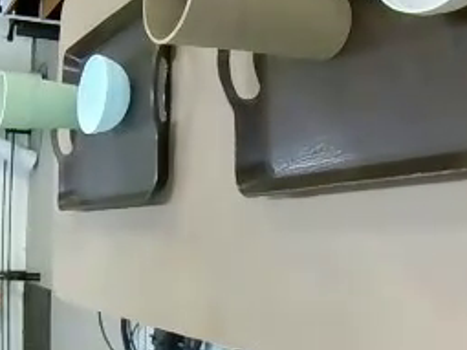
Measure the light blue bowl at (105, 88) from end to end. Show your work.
True size ≈ 10.6 cm
Edges: (104, 55), (104, 132)
Apparent size = 132 - 55 = 77 px
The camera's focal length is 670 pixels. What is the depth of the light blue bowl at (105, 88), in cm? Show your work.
Depth = focal length · true size / apparent size = 670 · 10.6 / 77 = 92.2 cm
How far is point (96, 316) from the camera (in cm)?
350.7
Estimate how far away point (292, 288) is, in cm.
61.6
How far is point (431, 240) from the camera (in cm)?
47.3
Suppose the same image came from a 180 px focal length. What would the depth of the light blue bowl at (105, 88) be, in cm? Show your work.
Depth = focal length · true size / apparent size = 180 · 10.6 / 77 = 24.8 cm
